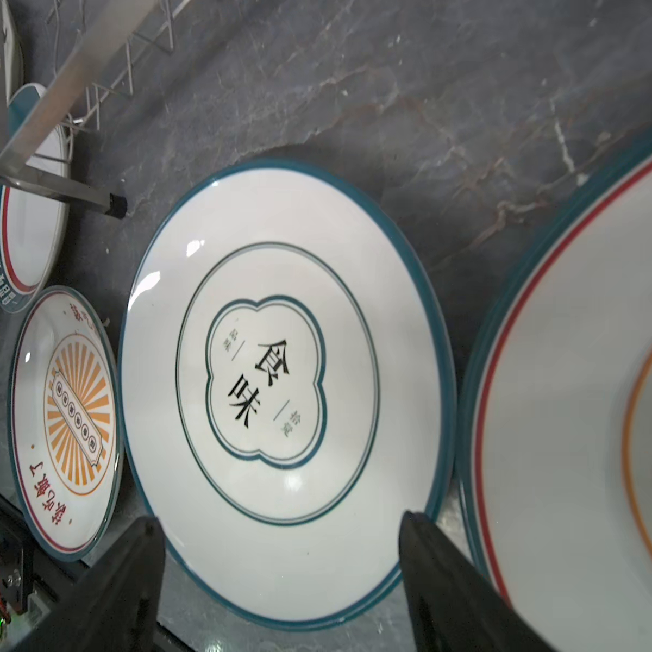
<question>Along the approach axis only, how far from the fingertips to the white teal-rimmed plate near 286,370 (millimetres)? Answer in JSON.</question>
<answer>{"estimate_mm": 92}</answer>
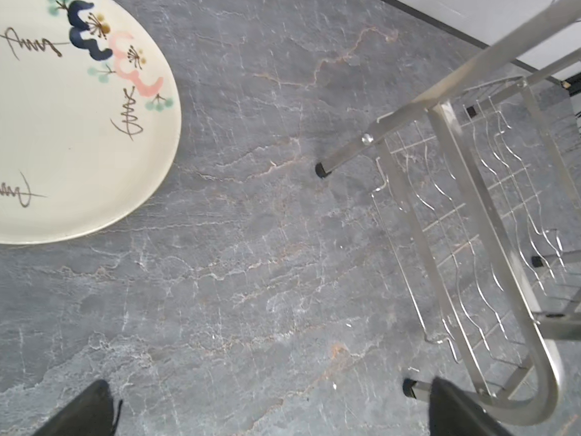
<question>Along the approach axis only, how far from the fingertips to the cream flowered plate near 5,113 (millimetres)? Answer in JSON.</question>
<answer>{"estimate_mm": 183}</answer>
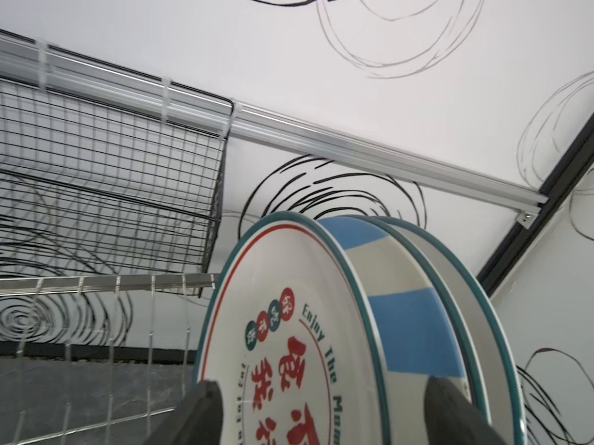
<question>Along the approach axis only, how far from the fingertips to the plate near 511,407 (millimetres)? Answer in JSON.</question>
<answer>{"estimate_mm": 13}</answer>
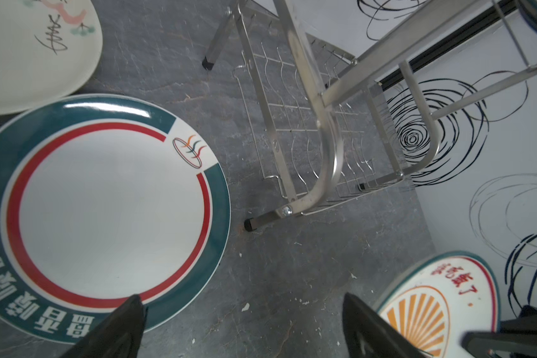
<question>Along the approach axis only, how far from the fingertips to the cream flowered plate near 22,43 (millimetres)? Answer in JSON.</question>
<answer>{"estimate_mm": 167}</answer>
